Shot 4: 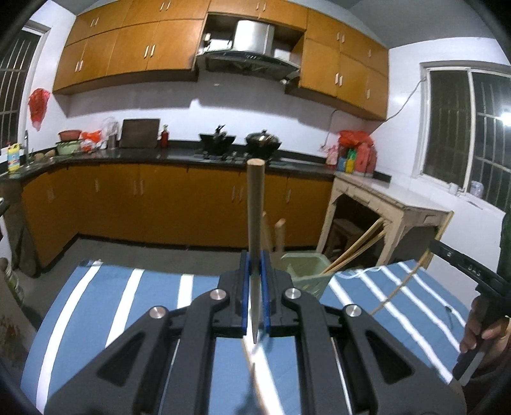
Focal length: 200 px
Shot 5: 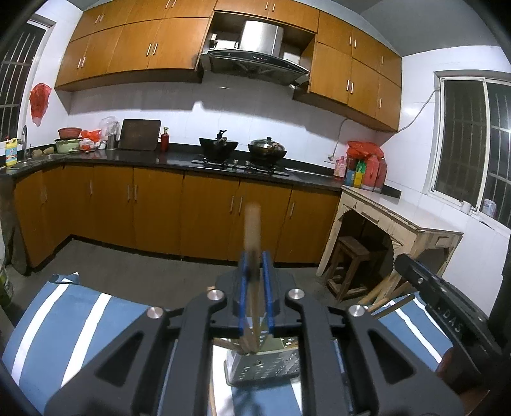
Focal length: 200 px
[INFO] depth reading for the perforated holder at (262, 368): 0.20 m
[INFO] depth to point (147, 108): 1.50 m
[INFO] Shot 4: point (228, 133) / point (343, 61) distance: 1.40 m
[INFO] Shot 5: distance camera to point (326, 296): 1.33 m
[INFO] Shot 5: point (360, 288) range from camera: 1.34 m
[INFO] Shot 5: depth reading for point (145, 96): 1.46 m
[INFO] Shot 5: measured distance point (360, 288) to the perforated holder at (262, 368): 1.48 m
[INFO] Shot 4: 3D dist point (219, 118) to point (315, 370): 1.98 m
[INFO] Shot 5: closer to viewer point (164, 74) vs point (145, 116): point (164, 74)
